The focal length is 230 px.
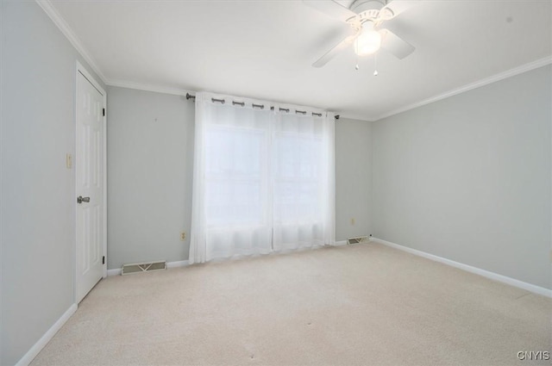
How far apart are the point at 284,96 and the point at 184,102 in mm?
1428

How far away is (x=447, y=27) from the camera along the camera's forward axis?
181 cm

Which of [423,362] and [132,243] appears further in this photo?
[132,243]

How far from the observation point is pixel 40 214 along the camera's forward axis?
1.50 meters

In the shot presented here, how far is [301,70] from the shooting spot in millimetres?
2531

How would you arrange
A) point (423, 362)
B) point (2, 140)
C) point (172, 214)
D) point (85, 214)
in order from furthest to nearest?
point (172, 214)
point (85, 214)
point (423, 362)
point (2, 140)

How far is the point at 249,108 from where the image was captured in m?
3.41

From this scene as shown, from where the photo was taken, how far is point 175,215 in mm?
3086

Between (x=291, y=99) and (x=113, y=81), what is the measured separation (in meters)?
2.35

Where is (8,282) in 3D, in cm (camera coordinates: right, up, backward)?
(-145, -54, -122)

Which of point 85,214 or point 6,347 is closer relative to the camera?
point 6,347

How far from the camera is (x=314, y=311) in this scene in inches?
77.9

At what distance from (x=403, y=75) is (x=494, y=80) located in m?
1.09

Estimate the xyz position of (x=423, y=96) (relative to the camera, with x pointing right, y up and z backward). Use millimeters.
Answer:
(2179, 1271, -3322)

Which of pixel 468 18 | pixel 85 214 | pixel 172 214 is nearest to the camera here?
pixel 468 18

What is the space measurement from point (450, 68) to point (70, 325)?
170 inches

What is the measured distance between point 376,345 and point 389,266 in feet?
5.66

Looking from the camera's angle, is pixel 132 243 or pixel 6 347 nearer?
pixel 6 347

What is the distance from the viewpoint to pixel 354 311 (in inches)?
77.9

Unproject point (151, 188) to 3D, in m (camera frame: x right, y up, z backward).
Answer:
(-1.64, -0.07, -2.97)

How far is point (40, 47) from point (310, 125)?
316 centimetres

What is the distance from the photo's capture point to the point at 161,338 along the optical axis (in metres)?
1.62

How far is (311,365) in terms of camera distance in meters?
1.37
